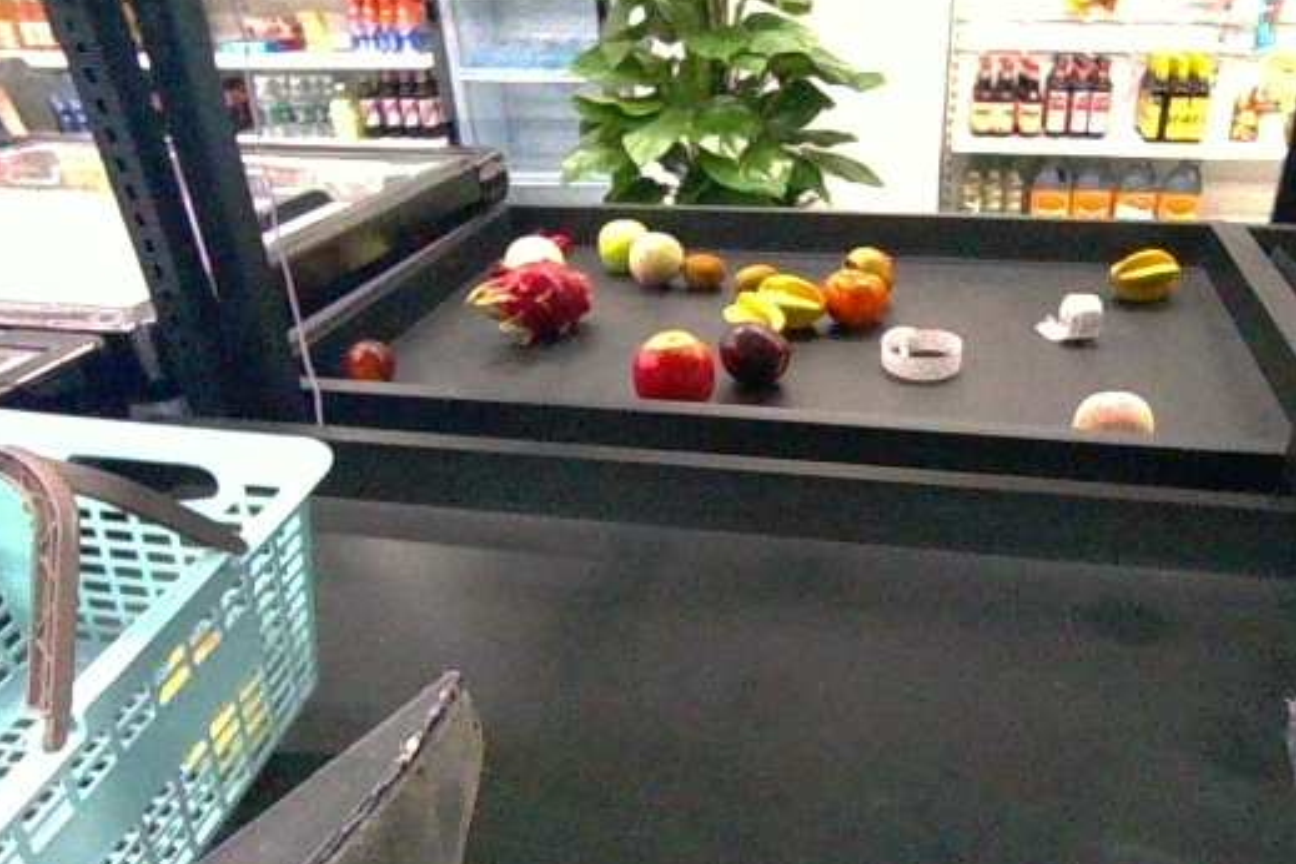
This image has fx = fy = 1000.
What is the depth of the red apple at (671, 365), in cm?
111.7
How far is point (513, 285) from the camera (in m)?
1.275
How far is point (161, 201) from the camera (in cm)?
91.3
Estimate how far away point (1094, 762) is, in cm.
66.0
